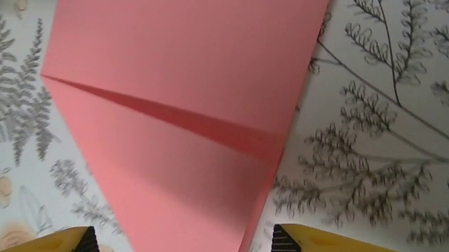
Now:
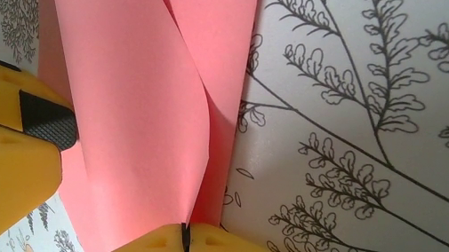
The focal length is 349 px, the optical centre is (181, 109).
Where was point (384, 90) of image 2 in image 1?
[405, 59]
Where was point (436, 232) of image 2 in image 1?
[417, 143]
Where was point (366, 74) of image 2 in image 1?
[396, 48]
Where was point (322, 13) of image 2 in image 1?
[376, 8]
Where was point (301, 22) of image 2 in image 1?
[362, 11]
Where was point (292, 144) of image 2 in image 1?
[336, 87]
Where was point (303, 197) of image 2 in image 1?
[336, 123]
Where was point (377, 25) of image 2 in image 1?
[409, 20]
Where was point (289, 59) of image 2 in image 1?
[347, 32]
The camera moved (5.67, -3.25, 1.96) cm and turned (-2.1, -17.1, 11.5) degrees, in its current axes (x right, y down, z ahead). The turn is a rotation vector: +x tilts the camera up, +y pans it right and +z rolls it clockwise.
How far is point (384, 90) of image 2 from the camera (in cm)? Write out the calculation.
In image 1: (405, 59)
Lens distortion: small
With the camera's turn undone = (405, 59) rotated by (2.1, 17.1, -11.5) degrees = (574, -41)
Parallax in x = 574 - 384 = 190 px
Pixels from centre = 574 - 181 = 393 px
Depth = (focal length * move right - pixels from centre * move ahead) / parallax = (349 * 5.67 - 393 * 1.96) / 190 = (1978.83 - 770.28) / 190 = 1208.55 / 190 = 6.4 cm
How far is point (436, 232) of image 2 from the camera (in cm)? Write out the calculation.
In image 1: (417, 143)
Lens distortion: small
With the camera's turn undone = (417, 143) rotated by (2.1, 17.1, -11.5) degrees = (615, 63)
Parallax in x = 615 - 436 = 179 px
Pixels from centre = 615 - 181 = 434 px
Depth = (focal length * move right - pixels from centre * move ahead) / parallax = (349 * 5.67 - 434 * 1.96) / 179 = (1978.83 - 850.64) / 179 = 1128.19 / 179 = 6.3 cm
